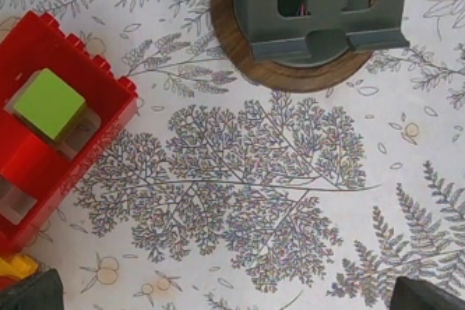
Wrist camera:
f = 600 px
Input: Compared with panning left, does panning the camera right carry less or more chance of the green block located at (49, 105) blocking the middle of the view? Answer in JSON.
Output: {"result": "less"}
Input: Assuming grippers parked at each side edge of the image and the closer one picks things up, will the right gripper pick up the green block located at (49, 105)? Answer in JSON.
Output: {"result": "no"}
